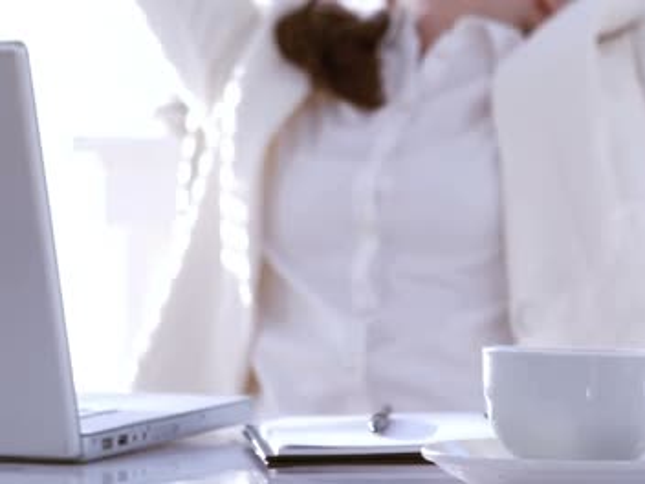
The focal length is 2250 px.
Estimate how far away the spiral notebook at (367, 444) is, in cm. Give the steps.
Opposite edges: (246, 439), (492, 434)
Actual span ≈ 15.8 cm
Span in pixels = √((492 − 246)² + (439 − 434)²) = 246 px
Distance from the camera = focal length × actual span / span in pixels = 2250 × 15.8 / 246 = 144.5 cm
